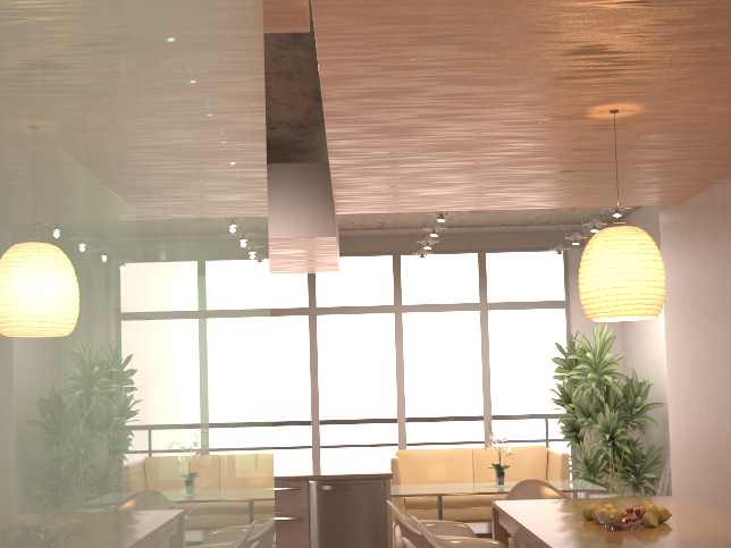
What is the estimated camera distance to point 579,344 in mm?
11395

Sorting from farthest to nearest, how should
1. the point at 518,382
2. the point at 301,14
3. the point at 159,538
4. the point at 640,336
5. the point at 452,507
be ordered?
1. the point at 518,382
2. the point at 640,336
3. the point at 452,507
4. the point at 301,14
5. the point at 159,538

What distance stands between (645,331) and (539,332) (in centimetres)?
138

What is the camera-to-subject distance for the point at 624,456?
1020cm

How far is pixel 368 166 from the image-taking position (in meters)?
6.05

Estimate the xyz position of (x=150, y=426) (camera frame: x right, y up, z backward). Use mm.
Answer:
(-119, -84, -548)

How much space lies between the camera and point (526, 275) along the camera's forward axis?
39.4ft

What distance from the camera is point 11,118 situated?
1.12ft

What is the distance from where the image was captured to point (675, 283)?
768 cm

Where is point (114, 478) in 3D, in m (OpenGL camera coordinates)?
(-0.12, -0.10, -0.46)

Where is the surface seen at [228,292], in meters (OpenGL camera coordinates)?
(-0.13, -0.02, -0.92)

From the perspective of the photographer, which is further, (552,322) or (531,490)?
(552,322)

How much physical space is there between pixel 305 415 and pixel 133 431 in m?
11.4

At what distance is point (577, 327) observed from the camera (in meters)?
11.9

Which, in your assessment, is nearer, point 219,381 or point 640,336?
point 219,381

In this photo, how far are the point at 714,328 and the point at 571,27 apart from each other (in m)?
3.64

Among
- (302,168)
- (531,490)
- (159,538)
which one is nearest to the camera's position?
(159,538)

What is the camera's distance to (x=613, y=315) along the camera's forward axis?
188 inches

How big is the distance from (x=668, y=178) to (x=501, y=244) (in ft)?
17.6

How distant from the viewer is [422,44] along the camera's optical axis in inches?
158

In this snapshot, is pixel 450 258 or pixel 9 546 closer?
pixel 9 546

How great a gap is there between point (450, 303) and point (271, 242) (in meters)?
4.60

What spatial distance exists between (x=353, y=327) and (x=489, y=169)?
588cm
